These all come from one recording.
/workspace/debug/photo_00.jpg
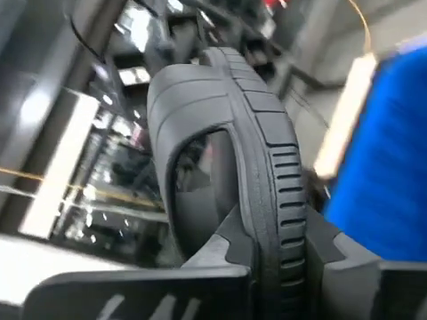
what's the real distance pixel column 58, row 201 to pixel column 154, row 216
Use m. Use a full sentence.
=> From pixel column 58, row 201 to pixel column 154, row 216 it is 0.95m.
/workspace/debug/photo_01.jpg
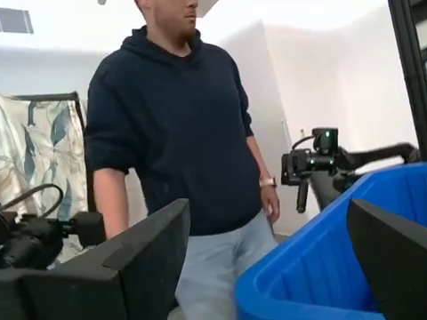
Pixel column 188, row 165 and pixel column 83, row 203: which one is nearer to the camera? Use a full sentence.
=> Of pixel column 83, row 203 and pixel column 188, row 165, the one nearer the lens is pixel column 188, row 165.
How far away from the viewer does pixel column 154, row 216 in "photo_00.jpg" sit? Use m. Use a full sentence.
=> Looking through the camera, pixel column 154, row 216 in "photo_00.jpg" is about 3.31m away.
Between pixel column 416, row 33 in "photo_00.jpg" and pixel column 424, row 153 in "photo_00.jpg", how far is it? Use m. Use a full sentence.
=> distance from pixel column 424, row 153 in "photo_00.jpg" to pixel column 416, row 33 in "photo_00.jpg" is roughly 1.89m
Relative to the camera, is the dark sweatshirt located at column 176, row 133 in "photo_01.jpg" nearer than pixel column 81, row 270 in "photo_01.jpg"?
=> No.
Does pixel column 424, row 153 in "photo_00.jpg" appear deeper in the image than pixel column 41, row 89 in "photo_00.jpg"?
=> No.
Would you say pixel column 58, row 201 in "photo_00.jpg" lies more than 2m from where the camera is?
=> Yes.
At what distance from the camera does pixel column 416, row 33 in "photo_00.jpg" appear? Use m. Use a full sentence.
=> Seen from the camera, pixel column 416, row 33 in "photo_00.jpg" lies at a depth of 1.70m.
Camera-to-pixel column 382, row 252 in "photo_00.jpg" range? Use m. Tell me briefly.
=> The depth of pixel column 382, row 252 in "photo_00.jpg" is 0.34m.
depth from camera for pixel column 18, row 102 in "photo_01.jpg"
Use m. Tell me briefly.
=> The scene depth at pixel column 18, row 102 in "photo_01.jpg" is 2.18m.
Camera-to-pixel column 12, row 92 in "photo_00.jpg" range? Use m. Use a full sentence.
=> Pixel column 12, row 92 in "photo_00.jpg" has a depth from the camera of 2.88m.
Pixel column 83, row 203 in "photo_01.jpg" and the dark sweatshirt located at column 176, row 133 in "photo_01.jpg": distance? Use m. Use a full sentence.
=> The Euclidean distance from pixel column 83, row 203 in "photo_01.jpg" to the dark sweatshirt located at column 176, row 133 in "photo_01.jpg" measures 1.75m.
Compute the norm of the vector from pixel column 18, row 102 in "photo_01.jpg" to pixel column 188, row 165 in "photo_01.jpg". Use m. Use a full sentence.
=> The estimated distance from pixel column 188, row 165 in "photo_01.jpg" to pixel column 18, row 102 in "photo_01.jpg" is 1.99m.
